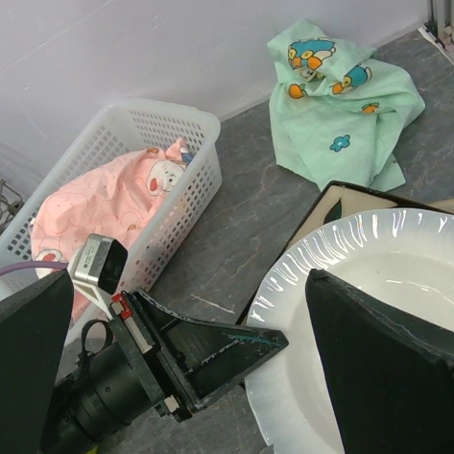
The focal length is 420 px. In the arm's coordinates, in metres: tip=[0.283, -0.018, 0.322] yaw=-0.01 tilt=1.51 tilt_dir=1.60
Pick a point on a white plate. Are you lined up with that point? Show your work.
White plate: at (442, 268)
Where the gripper would land if lowered vertically: (355, 424)
Offset right in the picture ≈ 0.098 m
Offset up in the picture ≈ 0.074 m
Picture right, in the arm's axes = (cos(yaw), sin(yaw)) = (cos(-0.01), sin(-0.01)) = (1.000, -0.010)
Picture up, in the arm's axes = (-sin(yaw), cos(yaw)) = (0.010, 1.000)
Move = offset right * picture right + offset up * picture up = 0.098 * (1.000, -0.010) + 0.074 * (0.010, 1.000) = (0.099, 0.073) m
Goal = tip + move = (0.283, -0.018) + (0.099, 0.073) = (0.382, 0.055) m
Distance to move = sqrt(0.099^2 + 0.073^2) = 0.123 m
Lined up (within 0.02 m)? 0.123 >= 0.02, so no
